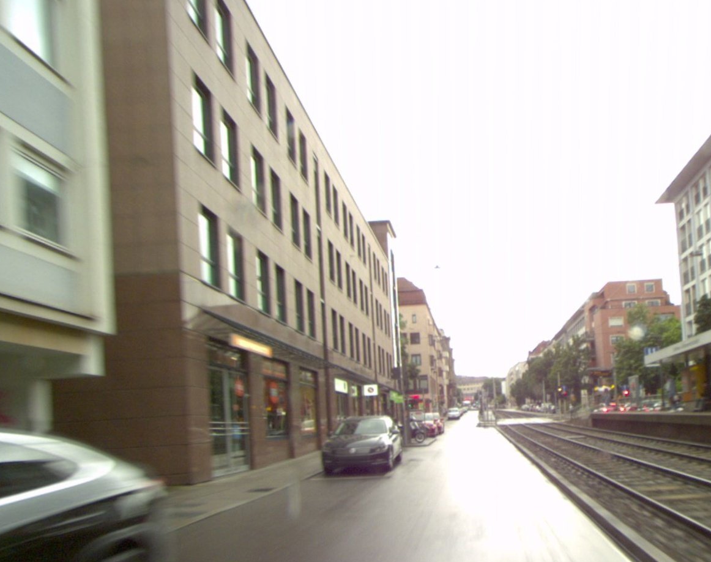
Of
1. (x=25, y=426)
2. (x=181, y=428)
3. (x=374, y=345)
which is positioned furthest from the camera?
(x=374, y=345)

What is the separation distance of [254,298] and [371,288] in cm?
2047

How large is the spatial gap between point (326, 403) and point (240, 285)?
27.7 ft

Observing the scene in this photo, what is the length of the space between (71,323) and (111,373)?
4.21 meters

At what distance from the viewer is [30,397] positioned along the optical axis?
10.6 metres

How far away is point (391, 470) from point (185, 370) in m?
5.43

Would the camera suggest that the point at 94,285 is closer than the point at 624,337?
Yes

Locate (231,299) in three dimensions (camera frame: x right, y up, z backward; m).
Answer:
(-3.17, -0.63, -16.59)

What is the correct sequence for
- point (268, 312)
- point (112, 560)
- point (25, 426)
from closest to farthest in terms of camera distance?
point (112, 560)
point (25, 426)
point (268, 312)

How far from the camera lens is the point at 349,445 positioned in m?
14.2

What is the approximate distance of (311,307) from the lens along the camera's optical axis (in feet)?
80.7

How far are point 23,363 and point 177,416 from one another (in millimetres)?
3427

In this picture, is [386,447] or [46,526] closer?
[46,526]

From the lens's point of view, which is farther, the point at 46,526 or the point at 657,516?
the point at 657,516

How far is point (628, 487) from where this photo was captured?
947 centimetres

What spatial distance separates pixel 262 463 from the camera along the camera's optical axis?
16.9 m

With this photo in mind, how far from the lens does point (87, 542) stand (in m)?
3.46

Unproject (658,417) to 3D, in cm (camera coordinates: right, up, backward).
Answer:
(1270, -543, -2083)

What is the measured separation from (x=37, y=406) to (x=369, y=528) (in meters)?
6.36

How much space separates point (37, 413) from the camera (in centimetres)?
1063

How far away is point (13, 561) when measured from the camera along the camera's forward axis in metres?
2.98

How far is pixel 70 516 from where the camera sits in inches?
138

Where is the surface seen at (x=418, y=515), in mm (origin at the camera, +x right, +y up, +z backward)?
(999, -3713, -8446)
